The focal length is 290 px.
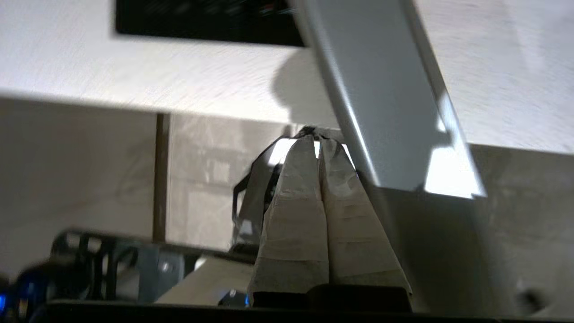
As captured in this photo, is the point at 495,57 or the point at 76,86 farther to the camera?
the point at 76,86

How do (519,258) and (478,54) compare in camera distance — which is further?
(519,258)

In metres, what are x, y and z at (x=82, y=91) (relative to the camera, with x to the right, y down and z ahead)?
(-0.330, -0.114, 0.457)

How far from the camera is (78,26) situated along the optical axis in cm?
44.1

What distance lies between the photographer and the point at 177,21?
39.9 centimetres

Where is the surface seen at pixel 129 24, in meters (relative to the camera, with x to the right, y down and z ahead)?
(-0.234, -0.202, 0.418)

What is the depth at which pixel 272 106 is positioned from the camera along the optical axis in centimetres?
38.7

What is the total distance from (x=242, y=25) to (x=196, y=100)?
121 mm

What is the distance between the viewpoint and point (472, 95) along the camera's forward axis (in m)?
0.331

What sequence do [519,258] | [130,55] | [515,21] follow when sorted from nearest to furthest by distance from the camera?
[515,21] < [130,55] < [519,258]

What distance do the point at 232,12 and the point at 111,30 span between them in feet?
0.647

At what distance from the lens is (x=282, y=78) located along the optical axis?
14.89 inches

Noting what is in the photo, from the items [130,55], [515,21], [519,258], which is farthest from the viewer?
[519,258]

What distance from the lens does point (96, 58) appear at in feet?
1.447

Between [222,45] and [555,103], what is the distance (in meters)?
0.401

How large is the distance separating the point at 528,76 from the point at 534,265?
1171 millimetres

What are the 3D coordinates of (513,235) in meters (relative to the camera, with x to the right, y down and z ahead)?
(0.876, 0.285, 1.120)

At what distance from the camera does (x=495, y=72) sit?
0.323m

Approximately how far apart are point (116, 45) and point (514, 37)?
1.707 feet

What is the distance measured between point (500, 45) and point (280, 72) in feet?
0.831

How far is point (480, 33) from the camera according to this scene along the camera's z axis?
320mm

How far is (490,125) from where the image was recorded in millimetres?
332
